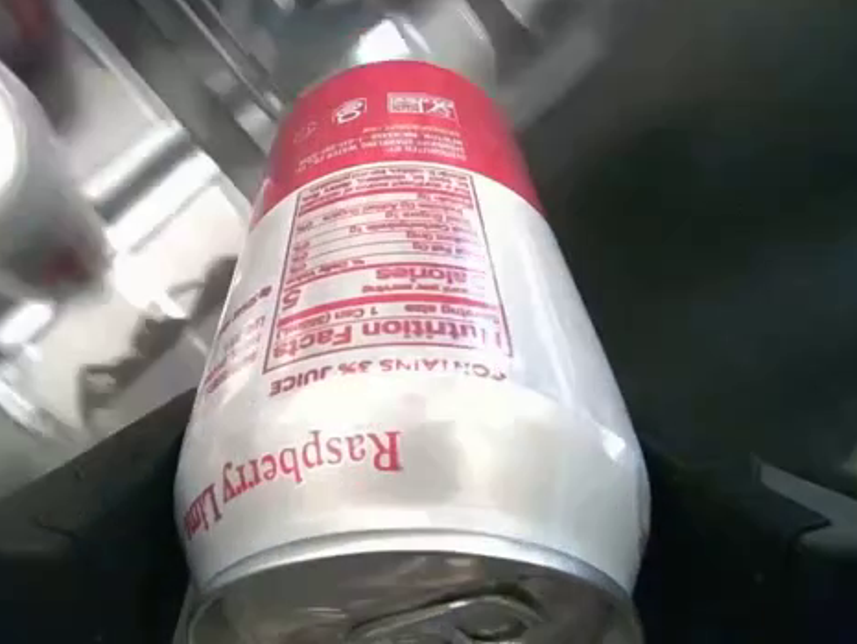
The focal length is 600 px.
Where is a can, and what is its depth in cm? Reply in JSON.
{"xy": [413, 480], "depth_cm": 6.6}
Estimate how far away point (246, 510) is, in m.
0.069
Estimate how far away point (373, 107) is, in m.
0.113
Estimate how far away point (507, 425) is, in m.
0.070
